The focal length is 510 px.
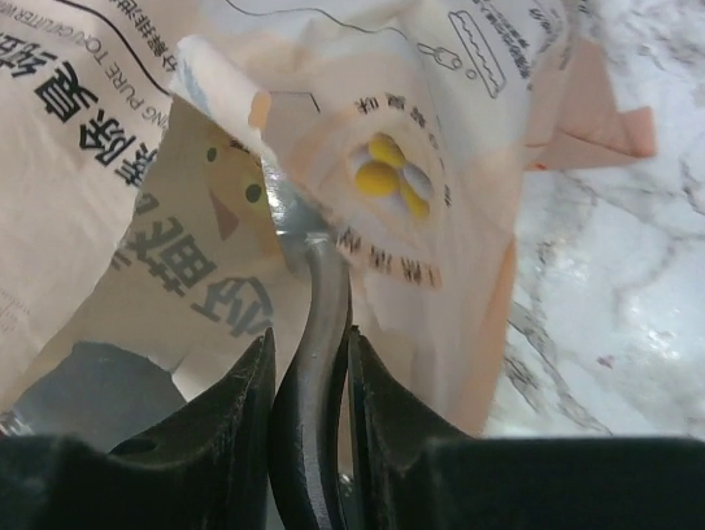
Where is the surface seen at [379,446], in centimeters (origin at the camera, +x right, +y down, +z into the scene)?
(0.4, 2.5, 7.1)

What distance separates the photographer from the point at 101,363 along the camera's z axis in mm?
509

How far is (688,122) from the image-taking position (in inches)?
9.01

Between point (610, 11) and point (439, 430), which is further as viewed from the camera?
point (610, 11)

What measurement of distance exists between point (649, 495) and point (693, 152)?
0.25m

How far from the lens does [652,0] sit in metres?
0.22

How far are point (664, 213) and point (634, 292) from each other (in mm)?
43

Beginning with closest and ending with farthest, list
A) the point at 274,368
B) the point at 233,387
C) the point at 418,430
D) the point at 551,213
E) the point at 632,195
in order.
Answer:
the point at 418,430 → the point at 233,387 → the point at 274,368 → the point at 632,195 → the point at 551,213

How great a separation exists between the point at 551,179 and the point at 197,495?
24.5cm

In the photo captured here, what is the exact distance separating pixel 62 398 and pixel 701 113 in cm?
64.1

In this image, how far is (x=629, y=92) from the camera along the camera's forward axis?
235mm

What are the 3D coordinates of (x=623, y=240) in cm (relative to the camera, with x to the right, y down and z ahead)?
(13.5, -1.2, 25.7)

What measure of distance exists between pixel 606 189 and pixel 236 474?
233 millimetres

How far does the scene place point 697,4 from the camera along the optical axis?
0.21m

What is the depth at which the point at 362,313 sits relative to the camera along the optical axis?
13.1 cm

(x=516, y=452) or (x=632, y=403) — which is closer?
(x=516, y=452)

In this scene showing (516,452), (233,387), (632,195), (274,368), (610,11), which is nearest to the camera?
(516,452)

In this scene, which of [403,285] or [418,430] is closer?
[418,430]

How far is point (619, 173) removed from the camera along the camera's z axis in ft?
0.81

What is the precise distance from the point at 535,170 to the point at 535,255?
4.5cm

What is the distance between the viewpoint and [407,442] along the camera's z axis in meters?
0.07

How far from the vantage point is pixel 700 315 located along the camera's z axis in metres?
0.25

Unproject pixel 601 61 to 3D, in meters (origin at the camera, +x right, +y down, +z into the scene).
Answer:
(0.113, -0.092, 0.236)
